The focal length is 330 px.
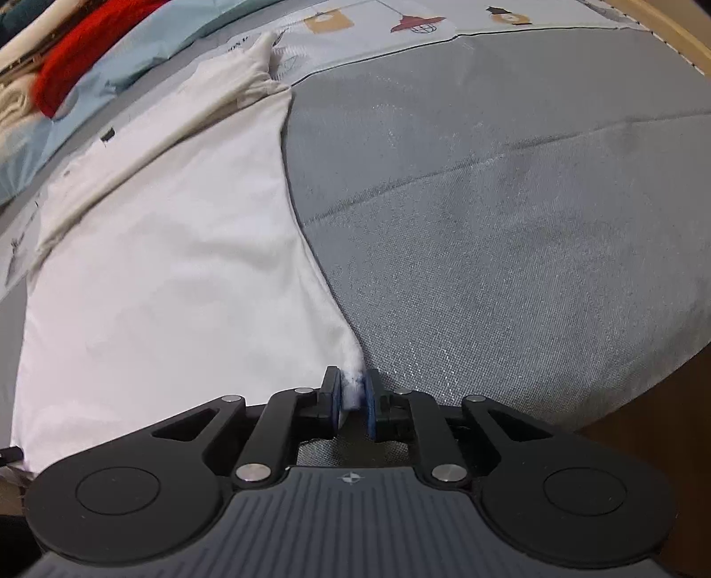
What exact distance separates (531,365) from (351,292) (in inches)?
4.36

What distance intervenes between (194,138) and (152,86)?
38.0 cm

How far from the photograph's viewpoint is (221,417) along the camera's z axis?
7.7 centimetres

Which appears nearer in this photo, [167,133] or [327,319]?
[327,319]

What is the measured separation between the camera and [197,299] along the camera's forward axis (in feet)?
0.73

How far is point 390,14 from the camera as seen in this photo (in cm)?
34.9

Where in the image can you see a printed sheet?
[400,26]

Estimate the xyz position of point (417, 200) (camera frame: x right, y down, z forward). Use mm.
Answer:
(43, -65, 211)

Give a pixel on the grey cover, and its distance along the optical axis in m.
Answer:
(510, 245), 0.183 m

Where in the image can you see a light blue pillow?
(133, 48)

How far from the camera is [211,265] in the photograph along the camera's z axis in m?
0.23

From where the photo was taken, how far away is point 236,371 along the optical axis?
195 millimetres

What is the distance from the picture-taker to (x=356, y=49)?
31.9cm

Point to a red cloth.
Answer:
[75, 66]

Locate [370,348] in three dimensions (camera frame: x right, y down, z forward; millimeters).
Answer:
(10, 27, 182)

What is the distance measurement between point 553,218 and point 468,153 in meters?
0.08

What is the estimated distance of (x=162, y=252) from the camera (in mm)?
255

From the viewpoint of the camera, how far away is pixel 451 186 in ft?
0.69

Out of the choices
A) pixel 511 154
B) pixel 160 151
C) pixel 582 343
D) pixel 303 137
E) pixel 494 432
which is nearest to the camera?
pixel 494 432

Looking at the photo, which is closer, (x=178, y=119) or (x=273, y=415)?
(x=273, y=415)

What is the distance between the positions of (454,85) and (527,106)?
70 mm
